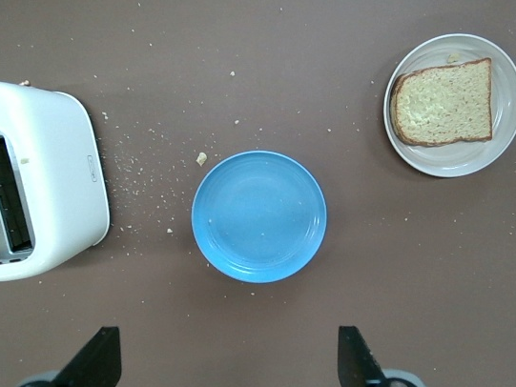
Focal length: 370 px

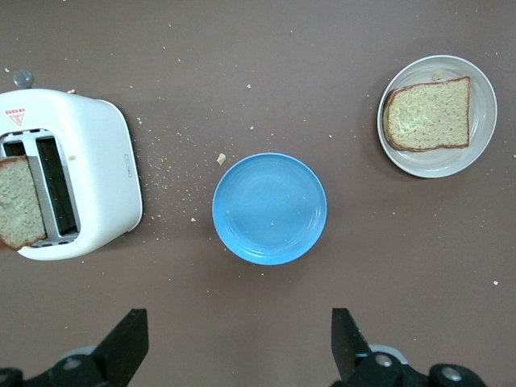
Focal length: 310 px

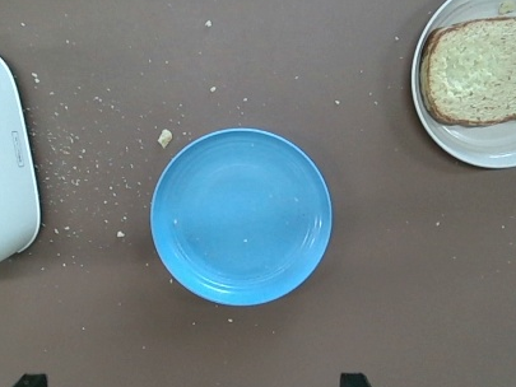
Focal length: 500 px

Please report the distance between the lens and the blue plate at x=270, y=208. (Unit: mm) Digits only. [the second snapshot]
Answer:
557
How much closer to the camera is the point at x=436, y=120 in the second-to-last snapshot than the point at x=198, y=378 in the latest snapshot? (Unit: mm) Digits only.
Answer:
77
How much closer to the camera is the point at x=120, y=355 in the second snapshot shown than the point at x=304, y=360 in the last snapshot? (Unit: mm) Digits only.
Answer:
474
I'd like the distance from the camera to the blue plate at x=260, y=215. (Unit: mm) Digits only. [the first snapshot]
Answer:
560
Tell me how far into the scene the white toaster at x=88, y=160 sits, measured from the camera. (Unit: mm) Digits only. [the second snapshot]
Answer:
401
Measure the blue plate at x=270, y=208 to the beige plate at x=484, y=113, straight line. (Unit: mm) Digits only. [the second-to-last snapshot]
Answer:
391
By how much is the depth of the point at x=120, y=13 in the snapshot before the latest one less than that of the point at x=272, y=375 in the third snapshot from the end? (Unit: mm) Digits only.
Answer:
93
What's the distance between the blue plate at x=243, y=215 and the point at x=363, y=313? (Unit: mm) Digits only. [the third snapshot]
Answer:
185
